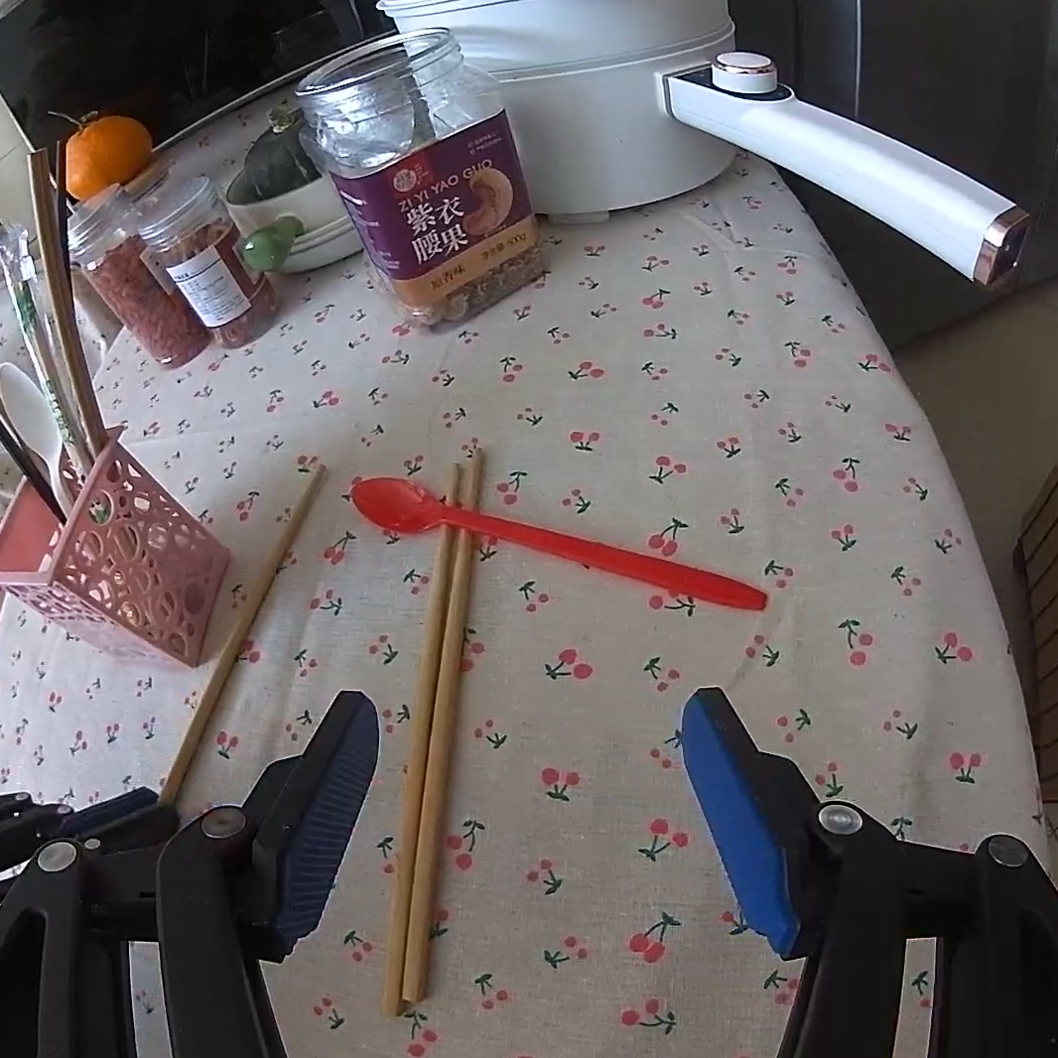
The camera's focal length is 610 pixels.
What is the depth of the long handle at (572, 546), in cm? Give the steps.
Physical size: about 13.9 cm
Endpoints: (445, 509), (766, 604)
Size in the image = sqrt((766 - 445)^2 + (604 - 509)^2) = 335 px
Distance from the camera = focal length * physical size / size in the image = 610 * 13.9 / 335 = 25.3 cm
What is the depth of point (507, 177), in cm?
28.4
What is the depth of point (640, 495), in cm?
25.8
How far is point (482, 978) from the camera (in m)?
0.172
